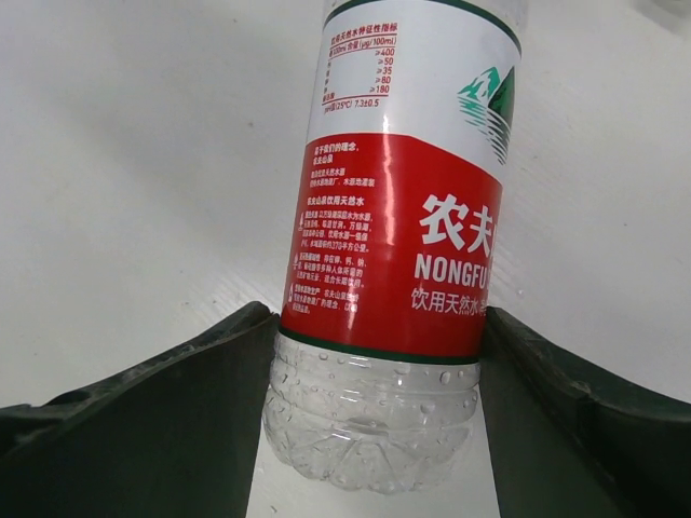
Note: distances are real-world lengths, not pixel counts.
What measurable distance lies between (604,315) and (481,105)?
16.5cm

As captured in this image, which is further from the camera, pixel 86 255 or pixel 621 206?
pixel 86 255

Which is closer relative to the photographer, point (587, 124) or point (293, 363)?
point (293, 363)

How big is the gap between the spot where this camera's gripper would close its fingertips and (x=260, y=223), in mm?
146

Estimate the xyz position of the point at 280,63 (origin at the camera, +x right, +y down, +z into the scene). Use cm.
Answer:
(-3.9, -11.9, 28.6)

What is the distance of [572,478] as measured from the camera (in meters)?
0.070

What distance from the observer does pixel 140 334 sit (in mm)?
286

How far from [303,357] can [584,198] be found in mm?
192

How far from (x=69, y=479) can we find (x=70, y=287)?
27.9 centimetres

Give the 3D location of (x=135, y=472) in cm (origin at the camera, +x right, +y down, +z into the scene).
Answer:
(-2.9, 3.0, 6.7)

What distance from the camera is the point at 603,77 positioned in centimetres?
24.2

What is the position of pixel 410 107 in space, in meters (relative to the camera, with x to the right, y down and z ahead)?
(0.016, -0.037, 0.112)

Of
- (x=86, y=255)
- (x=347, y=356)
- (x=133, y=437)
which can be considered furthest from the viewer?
(x=86, y=255)

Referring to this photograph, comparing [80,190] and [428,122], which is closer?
[428,122]

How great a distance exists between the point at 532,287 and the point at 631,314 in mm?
51

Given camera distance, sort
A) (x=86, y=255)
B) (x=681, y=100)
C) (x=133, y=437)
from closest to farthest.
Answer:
(x=133, y=437) → (x=681, y=100) → (x=86, y=255)

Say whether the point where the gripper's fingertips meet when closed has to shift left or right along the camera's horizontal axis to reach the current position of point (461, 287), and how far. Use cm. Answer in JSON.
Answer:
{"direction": "right", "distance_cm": 2.0}

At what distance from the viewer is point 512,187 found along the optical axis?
24.7 centimetres

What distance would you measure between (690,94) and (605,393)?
0.238 m

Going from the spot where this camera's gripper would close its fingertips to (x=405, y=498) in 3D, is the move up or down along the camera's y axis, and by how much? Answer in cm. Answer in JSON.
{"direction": "down", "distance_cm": 10.8}

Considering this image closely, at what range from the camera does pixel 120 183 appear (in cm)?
30.1

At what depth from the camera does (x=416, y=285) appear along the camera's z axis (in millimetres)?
110

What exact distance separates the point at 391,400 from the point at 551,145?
19.4cm

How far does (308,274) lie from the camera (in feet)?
0.394

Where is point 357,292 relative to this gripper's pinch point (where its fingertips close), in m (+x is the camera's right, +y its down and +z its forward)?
(-0.006, -0.009, -0.038)

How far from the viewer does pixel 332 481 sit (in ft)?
0.375

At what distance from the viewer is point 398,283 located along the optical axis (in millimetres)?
110
